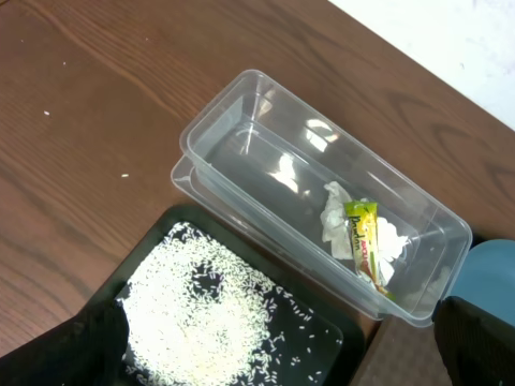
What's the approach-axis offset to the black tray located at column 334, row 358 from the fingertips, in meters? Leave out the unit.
0.211
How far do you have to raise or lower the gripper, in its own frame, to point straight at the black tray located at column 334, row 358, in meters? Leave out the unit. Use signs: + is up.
-0.282
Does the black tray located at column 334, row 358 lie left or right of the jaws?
right
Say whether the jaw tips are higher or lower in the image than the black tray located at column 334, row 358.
higher
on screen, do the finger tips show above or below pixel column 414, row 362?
above
